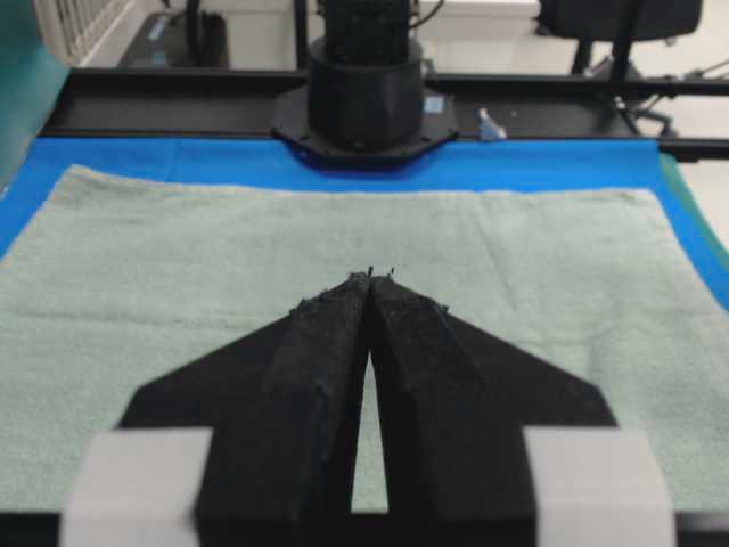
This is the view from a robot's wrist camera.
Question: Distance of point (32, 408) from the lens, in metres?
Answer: 0.090 m

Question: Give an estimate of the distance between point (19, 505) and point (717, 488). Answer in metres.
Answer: 0.084 m

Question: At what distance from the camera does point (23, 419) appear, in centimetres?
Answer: 8.9 cm

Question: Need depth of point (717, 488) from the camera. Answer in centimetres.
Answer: 8.9 cm

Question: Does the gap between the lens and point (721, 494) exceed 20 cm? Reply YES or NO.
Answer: NO

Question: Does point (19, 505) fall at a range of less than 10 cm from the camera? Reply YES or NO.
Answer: YES

